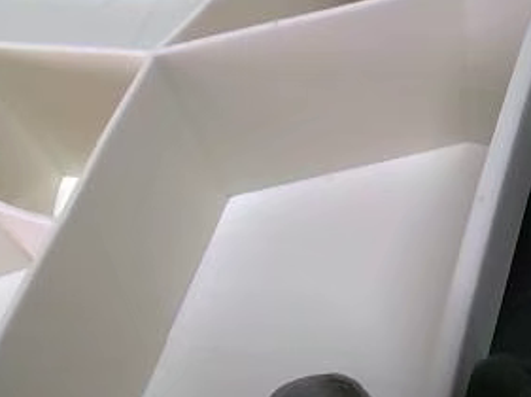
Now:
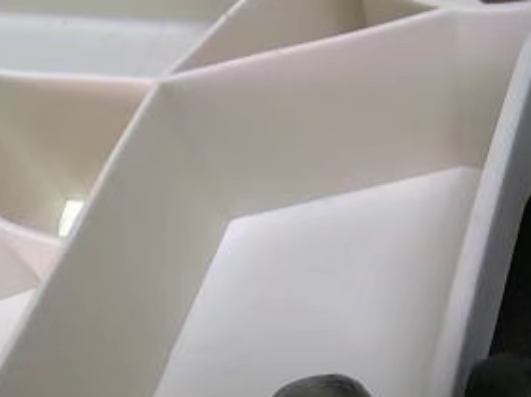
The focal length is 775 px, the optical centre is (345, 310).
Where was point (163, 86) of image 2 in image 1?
[157, 59]
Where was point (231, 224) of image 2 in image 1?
[230, 201]
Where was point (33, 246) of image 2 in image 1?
[24, 226]
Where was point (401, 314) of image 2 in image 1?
[406, 295]
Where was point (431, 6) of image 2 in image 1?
out of view
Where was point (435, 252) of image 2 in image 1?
[441, 231]
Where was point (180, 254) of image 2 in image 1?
[180, 233]
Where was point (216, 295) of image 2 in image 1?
[216, 276]
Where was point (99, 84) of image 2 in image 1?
[95, 58]
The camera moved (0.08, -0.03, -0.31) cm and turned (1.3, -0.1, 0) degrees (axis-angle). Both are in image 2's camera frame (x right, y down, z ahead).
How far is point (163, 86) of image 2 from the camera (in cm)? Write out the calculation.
Match in image 1: (157, 59)
Lens distortion: small
Without the rotation = (157, 59) rotated by (-1.3, 0.1, 0) degrees = (160, 78)
Parallax in y = 78 - 86 = -8 px, too small to triangulate
Depth by eye ≈ 14.5 cm
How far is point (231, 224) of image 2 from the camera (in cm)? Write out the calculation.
Match in image 1: (230, 201)
Lens distortion: small
Without the rotation = (230, 201) rotated by (-1.3, 0.1, 0) degrees = (232, 219)
Parallax in y = 219 - 224 = -5 px, too small to triangulate
Depth by eye ≈ 17.3 cm
